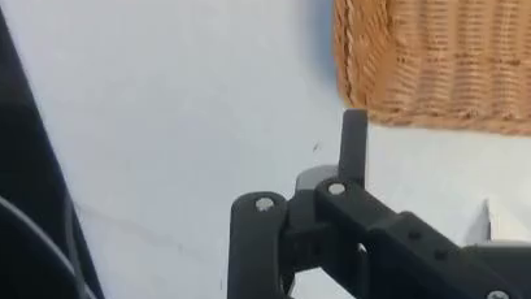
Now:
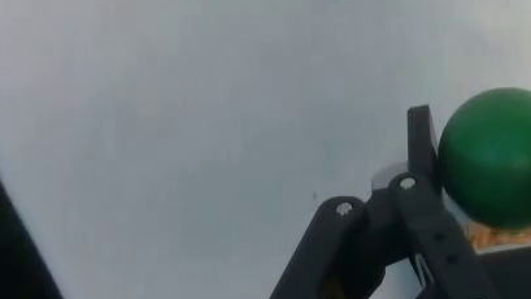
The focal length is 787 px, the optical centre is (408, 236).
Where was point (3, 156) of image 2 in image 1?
out of view
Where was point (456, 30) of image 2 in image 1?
out of view
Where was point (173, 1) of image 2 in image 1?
out of view
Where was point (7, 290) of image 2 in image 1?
out of view
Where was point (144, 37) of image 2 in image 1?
out of view
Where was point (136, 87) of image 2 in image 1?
out of view
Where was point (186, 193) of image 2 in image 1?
out of view
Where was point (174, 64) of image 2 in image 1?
out of view
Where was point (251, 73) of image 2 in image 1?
out of view
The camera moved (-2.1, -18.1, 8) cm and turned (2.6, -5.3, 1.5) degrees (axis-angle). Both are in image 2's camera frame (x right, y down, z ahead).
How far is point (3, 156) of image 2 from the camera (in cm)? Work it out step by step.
Same point in image 1: out of view, so can't triangulate
Depth by eye ~ 44.2 cm
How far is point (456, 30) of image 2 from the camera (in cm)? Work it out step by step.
Same point in image 1: out of view, so can't triangulate
Depth by eye ~ 36.9 cm
